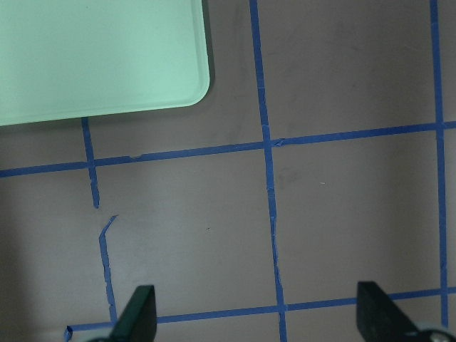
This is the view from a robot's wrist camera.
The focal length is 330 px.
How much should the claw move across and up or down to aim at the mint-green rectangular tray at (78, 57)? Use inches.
8.4 in left, then 7.1 in up
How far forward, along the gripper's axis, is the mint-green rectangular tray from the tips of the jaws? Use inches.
11.6 in
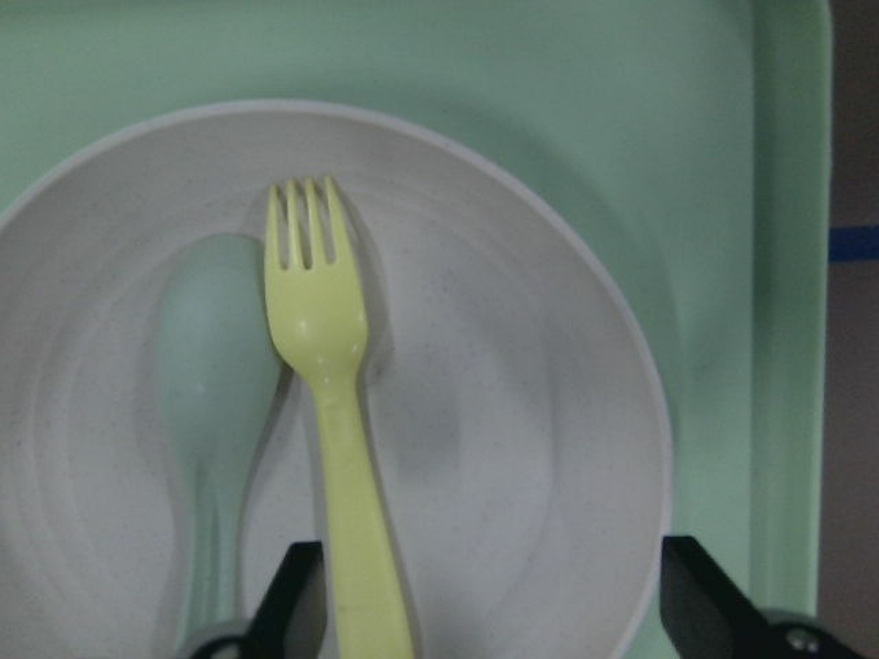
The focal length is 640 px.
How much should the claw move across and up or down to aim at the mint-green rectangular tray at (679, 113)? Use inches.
2.1 in right, then 4.6 in up
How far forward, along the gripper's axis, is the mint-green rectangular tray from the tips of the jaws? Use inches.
1.3 in
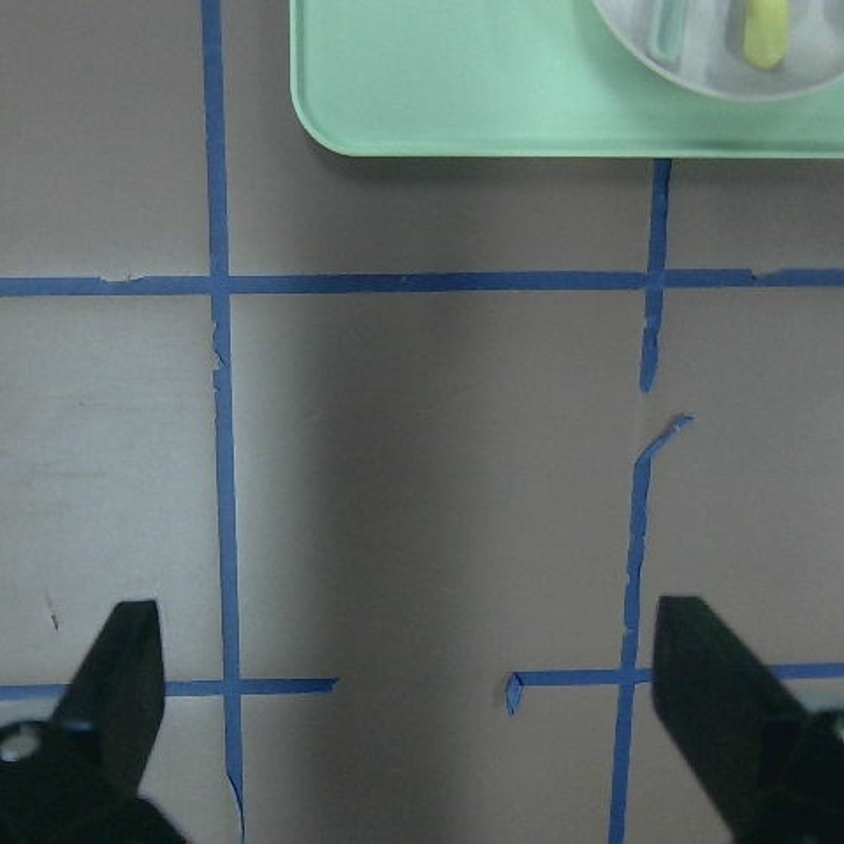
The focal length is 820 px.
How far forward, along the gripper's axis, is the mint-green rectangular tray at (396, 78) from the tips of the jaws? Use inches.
11.9 in
